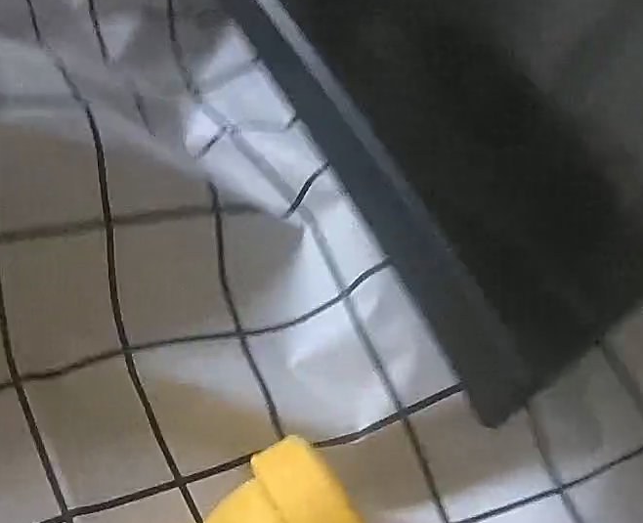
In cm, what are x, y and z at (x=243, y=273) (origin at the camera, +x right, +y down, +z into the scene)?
(-2.5, 0.4, 23.8)

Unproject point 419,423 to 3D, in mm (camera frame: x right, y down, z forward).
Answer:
(31, 51, 225)

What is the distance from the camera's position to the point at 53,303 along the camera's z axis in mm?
210

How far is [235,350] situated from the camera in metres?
0.229

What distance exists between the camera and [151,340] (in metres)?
0.221

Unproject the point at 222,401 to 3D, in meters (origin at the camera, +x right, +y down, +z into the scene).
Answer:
(-0.031, 0.042, 0.221)

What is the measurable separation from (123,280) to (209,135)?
59 millimetres

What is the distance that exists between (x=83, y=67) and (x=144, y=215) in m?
0.057

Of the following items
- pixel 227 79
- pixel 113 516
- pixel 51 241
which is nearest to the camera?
pixel 113 516

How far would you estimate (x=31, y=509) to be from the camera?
177mm

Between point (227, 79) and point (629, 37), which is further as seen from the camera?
point (227, 79)

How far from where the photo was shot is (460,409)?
224mm

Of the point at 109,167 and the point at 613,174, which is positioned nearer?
the point at 613,174

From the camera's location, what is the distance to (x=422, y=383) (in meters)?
0.226

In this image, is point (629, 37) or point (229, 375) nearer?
point (629, 37)

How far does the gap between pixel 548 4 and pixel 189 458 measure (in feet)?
0.523

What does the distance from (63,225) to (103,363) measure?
4.4 cm

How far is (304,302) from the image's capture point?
241 mm

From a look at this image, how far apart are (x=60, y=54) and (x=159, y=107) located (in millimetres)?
40

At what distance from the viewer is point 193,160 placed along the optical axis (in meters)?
0.237

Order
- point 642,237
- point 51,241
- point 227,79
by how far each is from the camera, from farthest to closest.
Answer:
point 227,79
point 51,241
point 642,237

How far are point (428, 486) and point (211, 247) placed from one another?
0.104m

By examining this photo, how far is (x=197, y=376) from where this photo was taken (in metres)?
0.221
